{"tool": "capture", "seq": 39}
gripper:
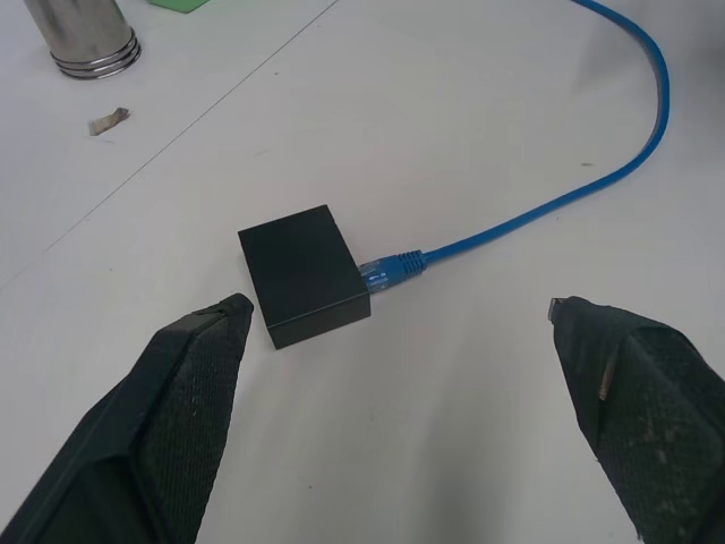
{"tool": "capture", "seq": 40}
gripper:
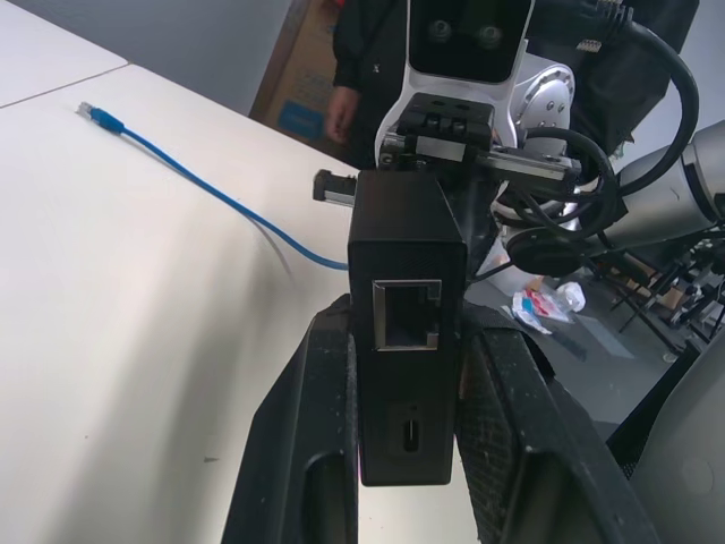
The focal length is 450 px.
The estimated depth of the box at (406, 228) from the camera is 0.082 m.
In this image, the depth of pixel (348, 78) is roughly 0.957 m.
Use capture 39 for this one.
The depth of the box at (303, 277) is 0.186 m.
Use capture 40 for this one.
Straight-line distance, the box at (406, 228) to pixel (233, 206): 0.324 m.
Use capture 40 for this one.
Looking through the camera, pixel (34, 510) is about 0.155 m away.
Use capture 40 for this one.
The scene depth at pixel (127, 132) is 0.384 m.
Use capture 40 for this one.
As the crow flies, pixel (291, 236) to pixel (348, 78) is 0.687 m.
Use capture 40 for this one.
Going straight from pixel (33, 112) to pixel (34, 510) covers 0.321 m.
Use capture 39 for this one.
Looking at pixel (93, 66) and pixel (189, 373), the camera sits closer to pixel (189, 373).
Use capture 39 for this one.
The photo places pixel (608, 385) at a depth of 0.077 m.
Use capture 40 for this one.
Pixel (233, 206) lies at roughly 0.380 m from the camera.
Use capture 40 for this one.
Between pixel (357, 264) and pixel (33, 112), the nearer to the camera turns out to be pixel (357, 264).
